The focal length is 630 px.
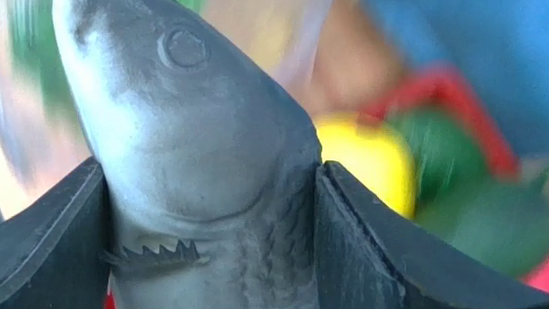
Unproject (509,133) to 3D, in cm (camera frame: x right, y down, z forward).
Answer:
(15.0, -1.5, 42.2)

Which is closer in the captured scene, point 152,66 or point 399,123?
point 152,66

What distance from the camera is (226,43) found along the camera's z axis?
5.19 inches

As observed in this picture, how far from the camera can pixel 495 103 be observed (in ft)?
1.377

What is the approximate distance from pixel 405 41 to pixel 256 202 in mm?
346

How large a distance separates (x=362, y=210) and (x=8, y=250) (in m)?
0.058

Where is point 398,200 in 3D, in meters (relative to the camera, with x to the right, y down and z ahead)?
(0.066, 0.024, 0.355)

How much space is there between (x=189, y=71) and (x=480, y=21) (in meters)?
0.317

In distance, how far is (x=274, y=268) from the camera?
13.7 cm

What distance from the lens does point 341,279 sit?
11.1 cm

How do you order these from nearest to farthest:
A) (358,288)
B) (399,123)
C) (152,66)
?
(358,288), (152,66), (399,123)

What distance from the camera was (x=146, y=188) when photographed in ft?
0.403

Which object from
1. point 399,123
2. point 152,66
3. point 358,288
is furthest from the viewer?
point 399,123

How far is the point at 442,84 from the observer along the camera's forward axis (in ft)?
1.421

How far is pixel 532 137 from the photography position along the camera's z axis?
406 mm

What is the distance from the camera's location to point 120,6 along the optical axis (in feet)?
0.391

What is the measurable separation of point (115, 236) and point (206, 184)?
2.5 cm

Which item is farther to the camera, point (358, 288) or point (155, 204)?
point (155, 204)

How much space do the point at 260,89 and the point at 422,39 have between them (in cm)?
33.7

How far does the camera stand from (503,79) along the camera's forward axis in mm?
403

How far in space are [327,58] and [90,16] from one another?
40.4 centimetres

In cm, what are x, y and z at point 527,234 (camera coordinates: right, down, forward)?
(12.5, 3.9, 33.3)
